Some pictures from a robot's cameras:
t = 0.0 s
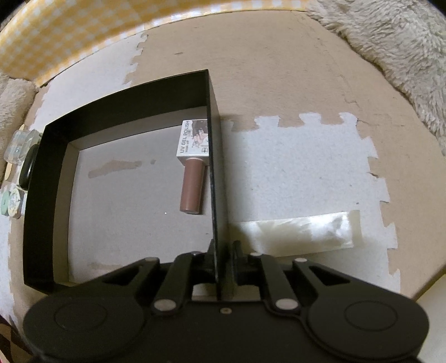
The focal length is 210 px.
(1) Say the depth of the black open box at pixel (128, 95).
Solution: 6.0 in
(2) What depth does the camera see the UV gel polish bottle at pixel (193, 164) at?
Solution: 6.7 in
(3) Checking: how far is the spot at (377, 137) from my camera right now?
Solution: 7.0 in
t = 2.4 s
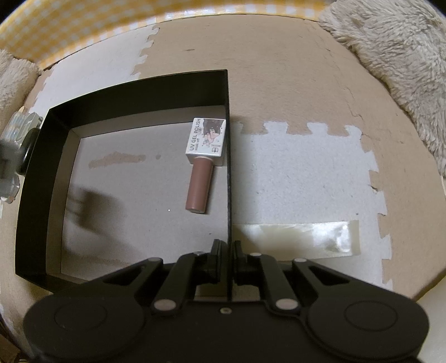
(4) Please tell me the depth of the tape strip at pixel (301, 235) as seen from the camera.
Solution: 6.5 in
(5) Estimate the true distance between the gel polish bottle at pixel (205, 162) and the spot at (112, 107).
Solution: 4.4 in
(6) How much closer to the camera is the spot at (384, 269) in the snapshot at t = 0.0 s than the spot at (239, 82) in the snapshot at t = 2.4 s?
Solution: 3.1 in
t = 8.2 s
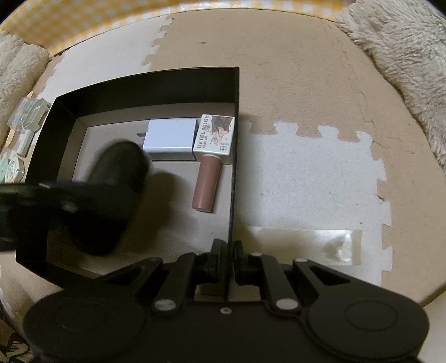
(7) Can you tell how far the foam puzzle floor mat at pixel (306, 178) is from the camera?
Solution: 7.1 in
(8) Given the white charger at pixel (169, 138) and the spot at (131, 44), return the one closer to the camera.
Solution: The white charger at pixel (169, 138)
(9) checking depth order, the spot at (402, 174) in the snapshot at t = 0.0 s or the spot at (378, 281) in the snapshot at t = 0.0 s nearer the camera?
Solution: The spot at (378, 281) in the snapshot at t = 0.0 s
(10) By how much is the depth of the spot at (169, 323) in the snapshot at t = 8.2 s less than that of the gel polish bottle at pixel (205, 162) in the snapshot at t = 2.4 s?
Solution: 4.9 in
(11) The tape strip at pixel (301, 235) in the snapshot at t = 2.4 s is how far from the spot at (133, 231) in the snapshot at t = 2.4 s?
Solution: 5.9 in
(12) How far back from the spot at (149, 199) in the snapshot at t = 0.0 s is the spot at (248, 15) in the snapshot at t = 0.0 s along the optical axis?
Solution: 3.1 in
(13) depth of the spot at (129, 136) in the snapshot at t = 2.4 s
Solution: 8.0 in
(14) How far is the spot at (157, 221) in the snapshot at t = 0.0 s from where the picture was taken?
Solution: 7.1 in
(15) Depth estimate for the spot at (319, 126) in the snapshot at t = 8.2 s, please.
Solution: 7.6 in
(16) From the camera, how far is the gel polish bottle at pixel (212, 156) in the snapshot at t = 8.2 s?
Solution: 6.6 in
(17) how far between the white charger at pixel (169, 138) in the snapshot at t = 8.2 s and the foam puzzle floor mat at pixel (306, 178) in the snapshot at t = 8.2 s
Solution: 5.0 in
